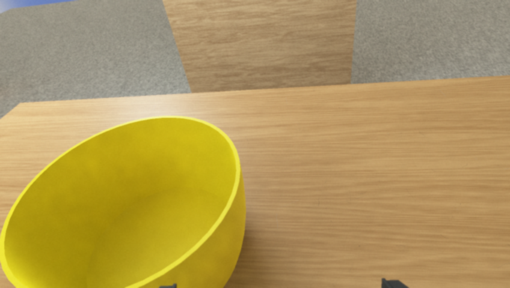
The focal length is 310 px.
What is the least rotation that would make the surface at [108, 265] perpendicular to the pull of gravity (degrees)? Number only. 0
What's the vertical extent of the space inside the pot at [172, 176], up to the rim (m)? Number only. 0.07
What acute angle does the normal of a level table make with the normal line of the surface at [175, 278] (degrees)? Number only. 89
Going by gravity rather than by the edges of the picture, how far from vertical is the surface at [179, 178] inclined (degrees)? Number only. 17
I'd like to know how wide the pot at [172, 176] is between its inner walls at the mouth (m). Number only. 0.14
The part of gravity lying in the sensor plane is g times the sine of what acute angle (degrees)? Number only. 50
